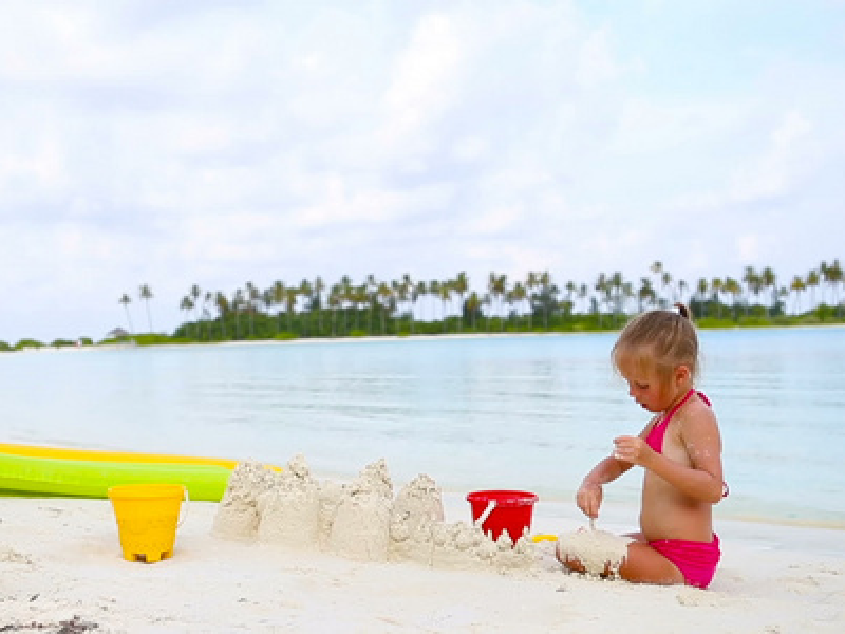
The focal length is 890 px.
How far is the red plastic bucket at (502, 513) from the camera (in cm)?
435.5
